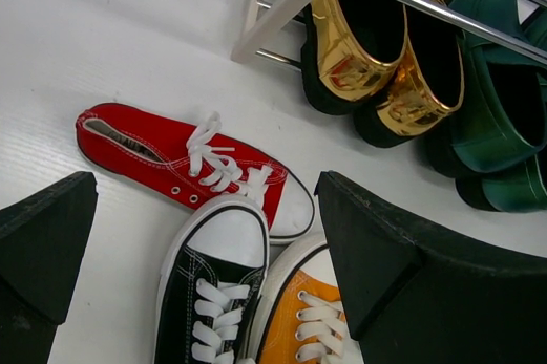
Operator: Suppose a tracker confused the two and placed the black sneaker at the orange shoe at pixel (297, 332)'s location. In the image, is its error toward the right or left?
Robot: right
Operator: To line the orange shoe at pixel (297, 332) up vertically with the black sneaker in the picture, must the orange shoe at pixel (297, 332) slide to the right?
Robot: no
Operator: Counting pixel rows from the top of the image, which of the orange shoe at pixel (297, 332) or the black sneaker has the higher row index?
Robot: the orange shoe
